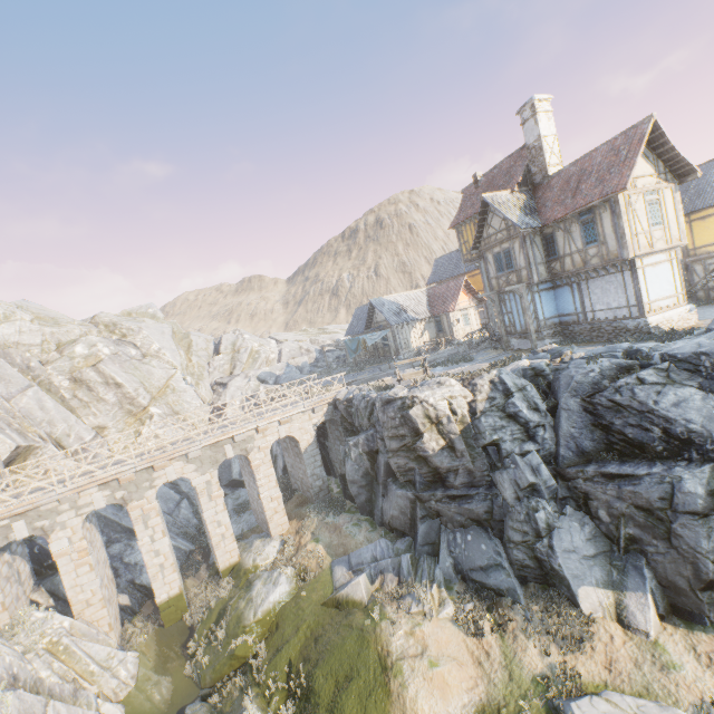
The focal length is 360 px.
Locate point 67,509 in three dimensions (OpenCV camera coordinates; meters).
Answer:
(-12.96, 6.82, 15.98)

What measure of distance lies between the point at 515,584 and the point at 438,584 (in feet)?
9.86

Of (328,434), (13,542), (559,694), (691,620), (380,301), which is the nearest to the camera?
(559,694)

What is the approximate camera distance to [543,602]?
1257cm

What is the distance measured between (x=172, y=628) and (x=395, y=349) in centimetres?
2591

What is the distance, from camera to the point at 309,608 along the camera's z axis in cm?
1514

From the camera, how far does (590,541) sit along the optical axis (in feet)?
42.4

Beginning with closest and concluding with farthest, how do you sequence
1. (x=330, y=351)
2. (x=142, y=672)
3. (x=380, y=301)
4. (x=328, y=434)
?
(x=142, y=672)
(x=328, y=434)
(x=380, y=301)
(x=330, y=351)

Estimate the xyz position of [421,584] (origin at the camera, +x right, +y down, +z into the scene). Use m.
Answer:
(2.63, 9.32, 14.65)

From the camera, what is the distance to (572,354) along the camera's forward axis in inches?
656

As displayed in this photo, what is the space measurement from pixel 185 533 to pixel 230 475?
20.6 ft

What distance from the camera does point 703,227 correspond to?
22094mm

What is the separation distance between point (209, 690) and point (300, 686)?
432 centimetres

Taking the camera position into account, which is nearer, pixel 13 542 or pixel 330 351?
pixel 13 542

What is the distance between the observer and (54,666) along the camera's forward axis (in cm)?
1347

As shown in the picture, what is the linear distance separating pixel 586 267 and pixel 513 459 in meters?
11.5

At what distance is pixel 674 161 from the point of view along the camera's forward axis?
1717 cm

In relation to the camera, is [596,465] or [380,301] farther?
[380,301]

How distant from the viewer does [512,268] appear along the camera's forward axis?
22203mm

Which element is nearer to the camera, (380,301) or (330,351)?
(380,301)

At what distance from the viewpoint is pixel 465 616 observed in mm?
12961

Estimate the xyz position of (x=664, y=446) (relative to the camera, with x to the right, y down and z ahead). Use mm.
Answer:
(10647, 3111, 12367)

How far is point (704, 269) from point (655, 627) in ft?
72.2
